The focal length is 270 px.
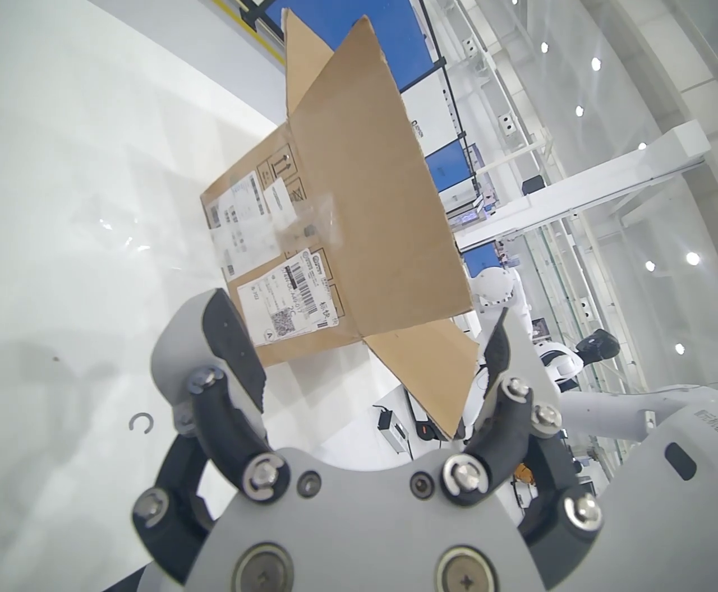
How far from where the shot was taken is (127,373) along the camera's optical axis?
221mm

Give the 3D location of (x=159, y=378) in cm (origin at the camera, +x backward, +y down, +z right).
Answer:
(-7.8, 2.5, -6.3)

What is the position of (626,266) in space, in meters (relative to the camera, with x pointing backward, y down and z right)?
(-5.403, -0.632, 5.540)

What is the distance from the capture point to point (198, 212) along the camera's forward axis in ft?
1.085

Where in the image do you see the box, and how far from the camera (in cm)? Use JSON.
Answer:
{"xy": [336, 223], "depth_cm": 25.0}

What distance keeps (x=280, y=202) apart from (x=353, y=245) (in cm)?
9.9

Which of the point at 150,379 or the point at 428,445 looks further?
the point at 428,445

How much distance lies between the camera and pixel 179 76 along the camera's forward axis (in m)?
0.359

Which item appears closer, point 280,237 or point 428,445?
point 280,237

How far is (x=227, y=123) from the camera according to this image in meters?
0.418

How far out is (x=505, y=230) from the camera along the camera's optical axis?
5736 mm

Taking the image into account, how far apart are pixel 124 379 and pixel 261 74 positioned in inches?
89.34

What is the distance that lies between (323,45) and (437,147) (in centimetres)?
403.9

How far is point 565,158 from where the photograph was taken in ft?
17.012

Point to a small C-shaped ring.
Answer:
(141, 421)

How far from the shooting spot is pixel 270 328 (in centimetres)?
30.3

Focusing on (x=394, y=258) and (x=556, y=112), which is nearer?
(x=394, y=258)

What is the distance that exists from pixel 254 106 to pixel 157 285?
72.85 inches

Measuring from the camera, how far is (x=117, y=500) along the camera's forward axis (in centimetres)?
18.8
